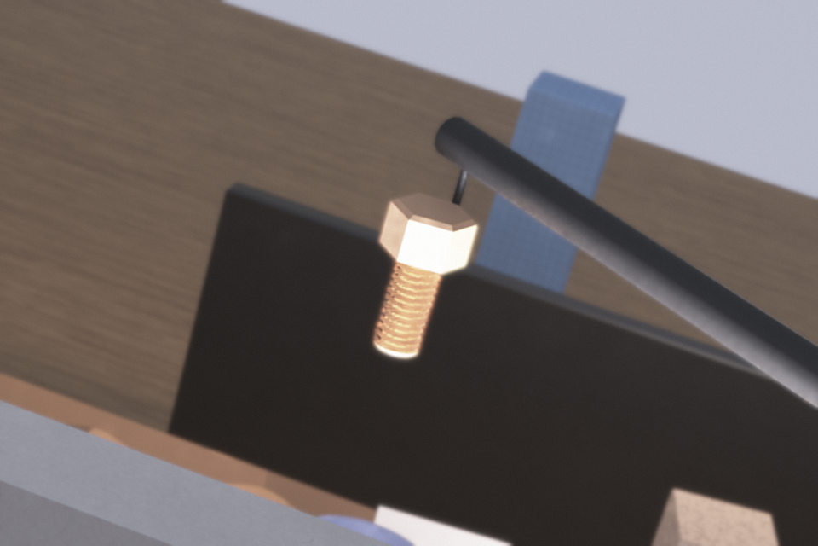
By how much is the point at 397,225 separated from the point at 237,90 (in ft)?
14.925

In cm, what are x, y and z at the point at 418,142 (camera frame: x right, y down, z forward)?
(2.6, -34.5, 495.0)

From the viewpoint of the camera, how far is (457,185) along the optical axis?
17.90 inches

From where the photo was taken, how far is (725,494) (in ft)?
7.801

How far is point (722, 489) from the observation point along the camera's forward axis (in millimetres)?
2376

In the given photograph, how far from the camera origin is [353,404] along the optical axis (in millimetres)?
2466

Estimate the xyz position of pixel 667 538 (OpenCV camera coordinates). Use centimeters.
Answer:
(15.7, 16.1, 113.0)

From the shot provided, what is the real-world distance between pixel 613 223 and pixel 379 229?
3.888m

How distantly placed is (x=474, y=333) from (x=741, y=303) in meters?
2.004

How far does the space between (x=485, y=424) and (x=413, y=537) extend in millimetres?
1269

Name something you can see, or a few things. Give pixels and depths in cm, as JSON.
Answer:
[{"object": "bolt", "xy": [420, 259], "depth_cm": 44.5}]

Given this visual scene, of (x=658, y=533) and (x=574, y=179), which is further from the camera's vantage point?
(x=574, y=179)

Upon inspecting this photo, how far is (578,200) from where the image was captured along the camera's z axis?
16.64 inches

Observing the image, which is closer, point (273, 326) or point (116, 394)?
point (273, 326)

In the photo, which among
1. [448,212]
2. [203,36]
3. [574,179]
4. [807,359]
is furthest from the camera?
[203,36]

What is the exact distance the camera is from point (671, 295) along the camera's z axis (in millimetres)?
399

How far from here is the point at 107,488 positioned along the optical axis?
256 millimetres

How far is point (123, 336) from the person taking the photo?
11.341ft
